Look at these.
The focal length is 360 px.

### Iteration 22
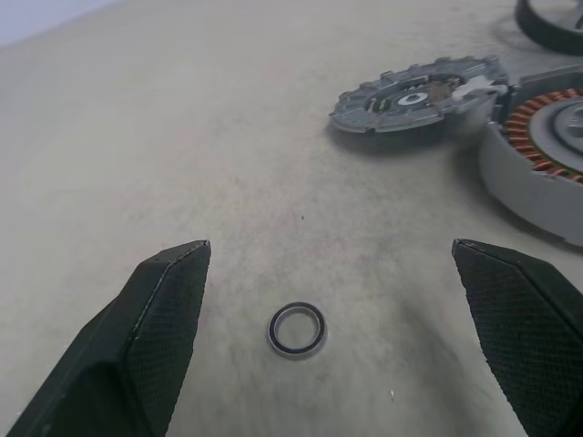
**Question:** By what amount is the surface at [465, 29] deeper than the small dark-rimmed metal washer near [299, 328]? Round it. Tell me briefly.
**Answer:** Roughly 6 inches farther from the camera.


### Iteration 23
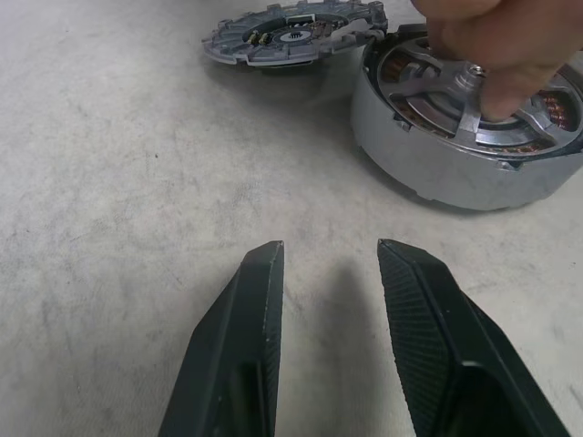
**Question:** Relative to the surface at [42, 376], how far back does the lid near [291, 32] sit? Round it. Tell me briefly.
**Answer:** Approximately 3 inches.

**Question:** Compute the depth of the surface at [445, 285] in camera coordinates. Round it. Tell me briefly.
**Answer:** Close to 3 inches.


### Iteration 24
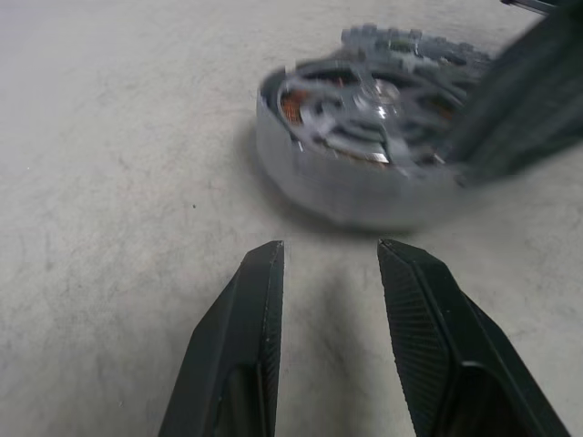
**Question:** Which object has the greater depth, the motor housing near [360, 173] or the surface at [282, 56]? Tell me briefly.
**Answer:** The surface at [282, 56], I'd say.

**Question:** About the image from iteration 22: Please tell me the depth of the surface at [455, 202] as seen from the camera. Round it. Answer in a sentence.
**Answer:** It's roughly 6 inches from the lens.

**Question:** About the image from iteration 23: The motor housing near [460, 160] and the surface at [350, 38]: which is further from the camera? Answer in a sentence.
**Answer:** The surface at [350, 38] is the more distant one.


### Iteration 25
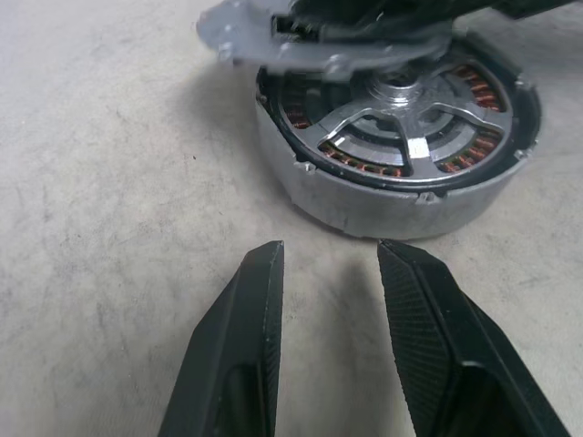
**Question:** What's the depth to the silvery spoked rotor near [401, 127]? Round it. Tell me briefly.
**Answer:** Approximately 4 inches.

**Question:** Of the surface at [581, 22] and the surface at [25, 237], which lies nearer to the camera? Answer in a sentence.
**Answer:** The surface at [25, 237] is nearer.

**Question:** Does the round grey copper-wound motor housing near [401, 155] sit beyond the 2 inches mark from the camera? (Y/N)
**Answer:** Y.

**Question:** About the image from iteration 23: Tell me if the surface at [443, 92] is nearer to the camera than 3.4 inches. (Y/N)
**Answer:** N.

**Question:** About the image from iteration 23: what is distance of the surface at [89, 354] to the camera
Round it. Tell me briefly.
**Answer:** 4 inches.

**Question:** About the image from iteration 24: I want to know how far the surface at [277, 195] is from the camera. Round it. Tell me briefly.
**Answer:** Approximately 6 inches.

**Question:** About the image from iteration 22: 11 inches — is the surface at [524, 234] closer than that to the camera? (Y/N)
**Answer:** Y.

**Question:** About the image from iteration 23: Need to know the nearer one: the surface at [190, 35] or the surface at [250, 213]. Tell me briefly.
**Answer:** The surface at [250, 213], it seems.

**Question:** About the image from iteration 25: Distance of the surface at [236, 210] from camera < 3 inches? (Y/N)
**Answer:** N.

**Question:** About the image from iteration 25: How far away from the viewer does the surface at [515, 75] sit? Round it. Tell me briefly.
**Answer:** About 4 inches from the camera.

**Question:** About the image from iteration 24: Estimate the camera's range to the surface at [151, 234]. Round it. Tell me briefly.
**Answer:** About 5 inches from the camera.

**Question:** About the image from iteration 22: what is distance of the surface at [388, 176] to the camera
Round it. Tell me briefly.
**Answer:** Roughly 6 inches.

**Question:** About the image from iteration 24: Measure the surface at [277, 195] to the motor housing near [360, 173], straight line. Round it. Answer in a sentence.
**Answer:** I get 2 inches.

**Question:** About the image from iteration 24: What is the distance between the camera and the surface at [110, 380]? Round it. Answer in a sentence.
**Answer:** It's about 4 inches away.

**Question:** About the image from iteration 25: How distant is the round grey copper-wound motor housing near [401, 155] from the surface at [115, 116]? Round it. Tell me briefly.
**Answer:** Straight line: 5 inches.

